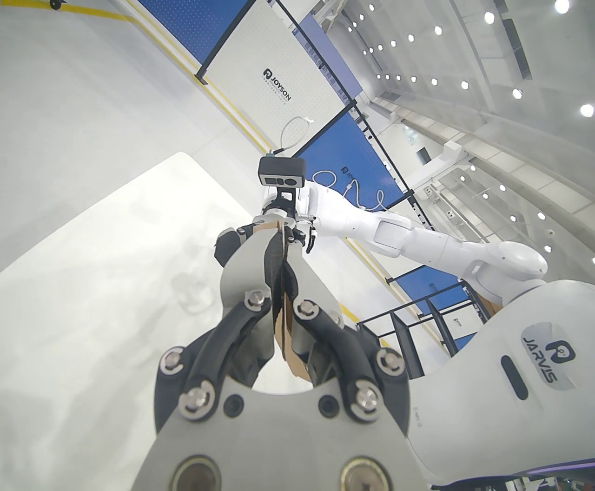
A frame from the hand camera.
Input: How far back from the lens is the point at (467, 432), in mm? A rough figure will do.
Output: 356 mm
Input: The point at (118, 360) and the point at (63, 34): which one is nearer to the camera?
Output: The point at (118, 360)
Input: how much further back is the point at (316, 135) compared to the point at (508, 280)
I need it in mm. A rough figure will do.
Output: 2365 mm
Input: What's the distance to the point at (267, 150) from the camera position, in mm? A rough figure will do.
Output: 2981 mm
